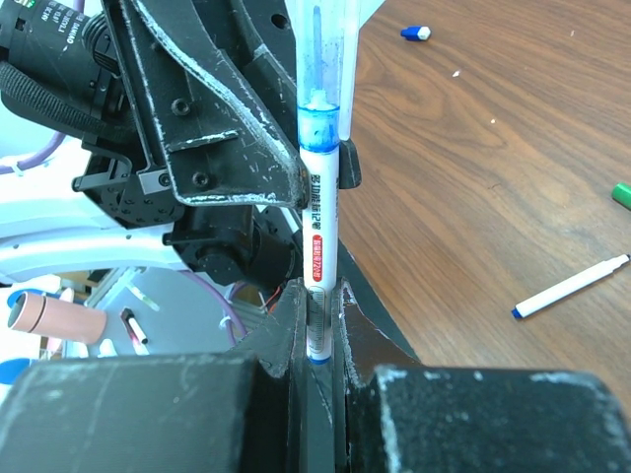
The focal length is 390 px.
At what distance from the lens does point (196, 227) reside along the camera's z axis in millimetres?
352

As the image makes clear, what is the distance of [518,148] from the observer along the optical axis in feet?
1.136

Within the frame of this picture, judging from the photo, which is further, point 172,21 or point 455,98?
point 455,98

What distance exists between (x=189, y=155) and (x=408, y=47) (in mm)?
435

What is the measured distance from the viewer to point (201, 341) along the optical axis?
20.24 inches

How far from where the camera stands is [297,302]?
11.9 cm

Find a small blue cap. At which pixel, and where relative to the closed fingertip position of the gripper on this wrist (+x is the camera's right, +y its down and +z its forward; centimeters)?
(415, 33), offset (11.5, -27.7, 32.6)

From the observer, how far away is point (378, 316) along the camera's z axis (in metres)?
0.372

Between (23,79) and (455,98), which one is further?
(455,98)

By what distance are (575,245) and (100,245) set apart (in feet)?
1.317

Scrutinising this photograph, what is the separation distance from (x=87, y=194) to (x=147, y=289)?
1.366 feet

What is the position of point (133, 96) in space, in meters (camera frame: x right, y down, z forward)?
(-0.079, -0.061, 0.159)

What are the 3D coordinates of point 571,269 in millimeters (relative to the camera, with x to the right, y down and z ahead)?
(183, 20, 284)

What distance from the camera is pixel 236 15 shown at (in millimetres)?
147

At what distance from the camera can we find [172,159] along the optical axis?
0.151 m

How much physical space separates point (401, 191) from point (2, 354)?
259.3 centimetres

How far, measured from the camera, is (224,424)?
32mm

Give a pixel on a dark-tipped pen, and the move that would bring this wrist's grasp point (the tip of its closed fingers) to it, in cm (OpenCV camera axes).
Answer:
(570,287), offset (17.9, 1.4, 12.6)

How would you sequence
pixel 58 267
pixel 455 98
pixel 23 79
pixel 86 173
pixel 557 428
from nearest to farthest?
pixel 557 428 → pixel 23 79 → pixel 86 173 → pixel 58 267 → pixel 455 98
